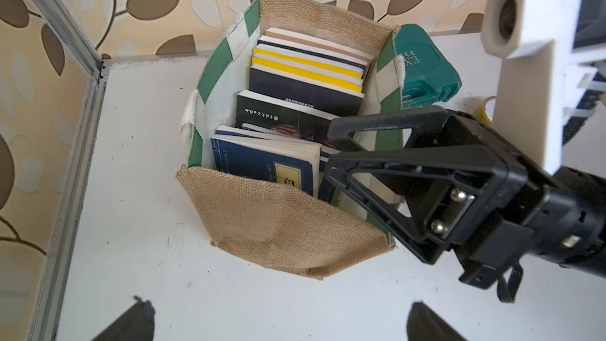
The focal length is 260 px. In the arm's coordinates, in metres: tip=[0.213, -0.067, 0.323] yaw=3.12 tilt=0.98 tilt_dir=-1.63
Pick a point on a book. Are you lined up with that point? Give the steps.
Book: pixel (275, 83)
Going straight down, the gripper lands at: (267, 323)
Gap right in the image ≈ 0.002 m
Gap up in the image ≈ 0.250 m
Image right, in the arm's axes = (cos(yaw), sin(yaw)) = (cos(3.12), sin(3.12)) = (-1.000, 0.022)
Image up, in the arm's axes = (-sin(yaw), cos(yaw)) = (-0.022, -1.000)
Move = gap right × image right + gap up × image up = 0.002 × (-1.000, 0.022) + 0.250 × (-0.022, -1.000) = (-0.007, -0.250) m
Goal = tip + move = (0.213, -0.067) + (-0.007, -0.250) = (0.206, -0.317) m
Distance to move = √((-0.007)² + (-0.250)²) = 0.250 m
Lined up (within 0.02 m)? 0.250 ≥ 0.02, so no
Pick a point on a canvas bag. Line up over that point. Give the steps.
Canvas bag: pixel (283, 230)
Going straight down, the gripper lands at: (267, 323)
Gap right in the image ≈ 0.012 m
Gap up in the image ≈ 0.077 m
Image right, in the arm's axes = (cos(yaw), sin(yaw)) = (cos(3.12), sin(3.12)) = (-1.000, 0.022)
Image up, in the arm's axes = (-sin(yaw), cos(yaw)) = (-0.022, -1.000)
Move = gap right × image right + gap up × image up = 0.012 × (-1.000, 0.022) + 0.077 × (-0.022, -1.000) = (-0.014, -0.077) m
Goal = tip + move = (0.213, -0.067) + (-0.014, -0.077) = (0.199, -0.144) m
Distance to move = √((-0.014)² + (-0.077)²) = 0.078 m
Already lined up (within 0.02 m)? 0.078 ≥ 0.02, so no
